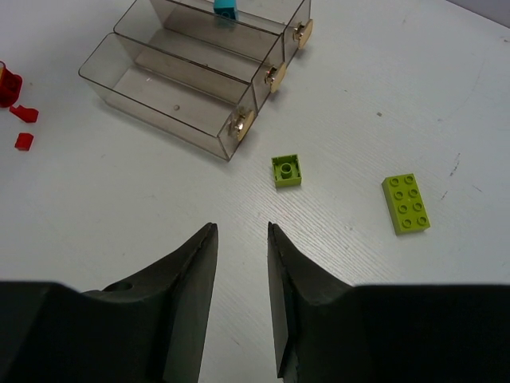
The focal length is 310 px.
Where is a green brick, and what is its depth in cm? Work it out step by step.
Position in the image: (406, 207)
Edge pixels: (397, 175), (413, 231)
Size in pixels = √((413 − 397)² + (231 − 175)²) = 58 px
Actual size ≈ 6.4 cm
Depth = focal length × actual size / size in pixels = 310 × 6.4 / 58 = 34.2 cm
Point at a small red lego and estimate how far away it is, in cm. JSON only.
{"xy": [29, 115], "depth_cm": 45.5}
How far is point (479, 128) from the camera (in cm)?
38.0
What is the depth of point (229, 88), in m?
0.401
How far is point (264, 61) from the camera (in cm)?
36.7
